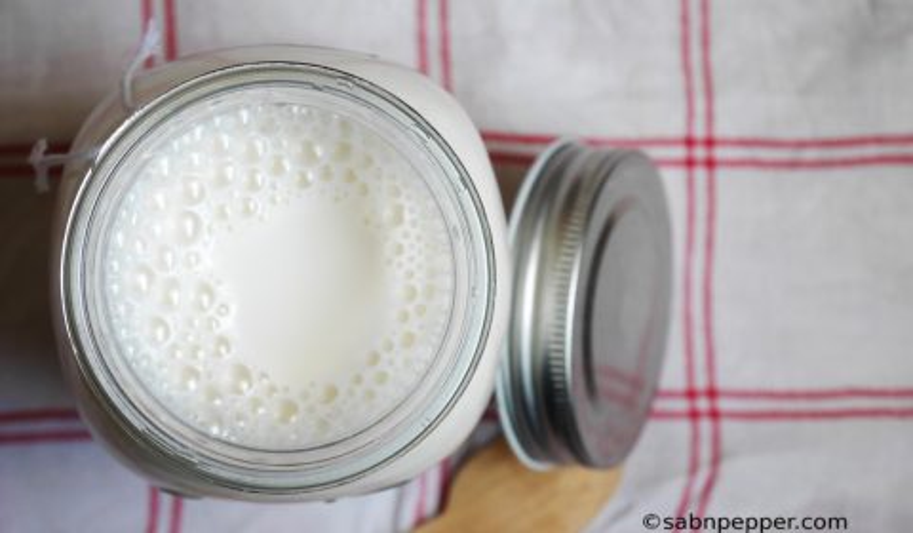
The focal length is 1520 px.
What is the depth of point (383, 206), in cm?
28.8
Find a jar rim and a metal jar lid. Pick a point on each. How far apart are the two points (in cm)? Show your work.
Jar rim: at (291, 461), depth: about 27.5 cm
Metal jar lid: at (584, 305), depth: about 33.6 cm
Difference across the image: about 6.4 cm
Depth difference = 33.6 - 27.5 = 6.1 cm
Total distance = sqrt(difference across the image^2 + depth difference^2) = sqrt(6.4^2 + 6.1^2) = 8.8 cm
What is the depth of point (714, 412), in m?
0.39
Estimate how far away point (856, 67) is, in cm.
39.9
